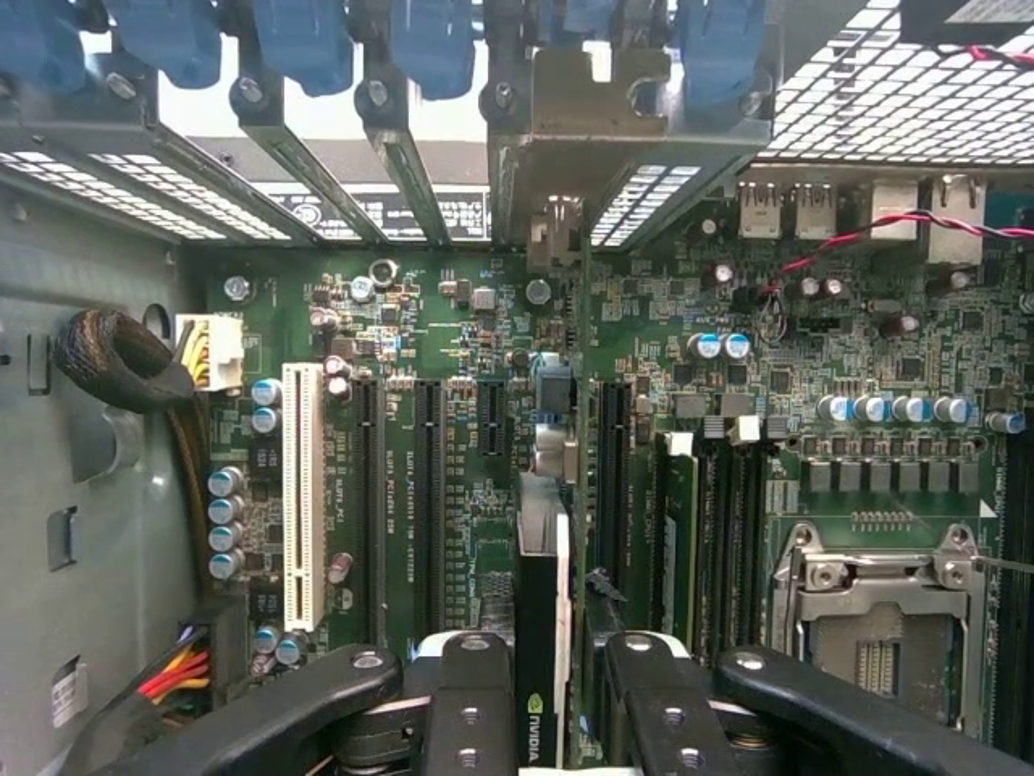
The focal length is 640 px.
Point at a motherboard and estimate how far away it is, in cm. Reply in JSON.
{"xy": [773, 461], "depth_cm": 21.7}
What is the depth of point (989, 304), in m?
0.22
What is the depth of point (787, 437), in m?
0.20
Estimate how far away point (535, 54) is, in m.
0.10
